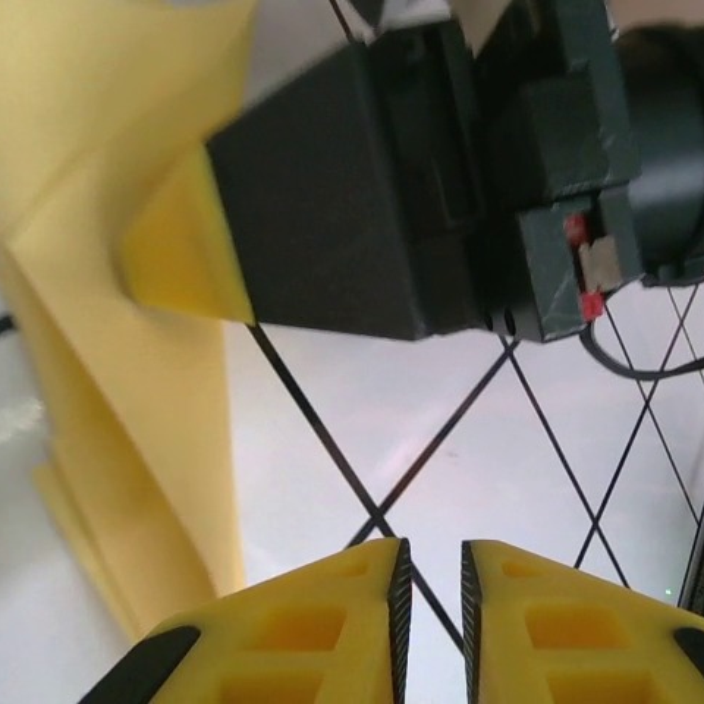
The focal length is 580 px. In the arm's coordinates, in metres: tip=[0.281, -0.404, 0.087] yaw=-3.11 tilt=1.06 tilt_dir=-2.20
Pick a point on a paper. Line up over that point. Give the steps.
Paper: pixel (123, 440)
Where the gripper would land: (209, 553)
Offset right in the image ≈ -0.024 m
Offset up in the image ≈ 0.025 m
Image right, in the arm's axes = (cos(yaw), sin(yaw)) = (cos(-3.11), sin(-3.11)) = (-1.000, -0.032)
Image up, in the arm's axes = (-sin(yaw), cos(yaw)) = (0.032, -1.000)
Move = offset right * image right + offset up * image up = -0.024 * (-1.000, -0.032) + 0.025 * (0.032, -1.000) = (0.025, -0.024) m
Target = tip + move = (0.281, -0.404) + (0.025, -0.024) = (0.306, -0.428) m
Length of the move = sqrt(0.025^2 + (-0.024)^2) = 0.035 m
Lined up to begin with (within 0.02 m)? 0.035 >= 0.02, so no
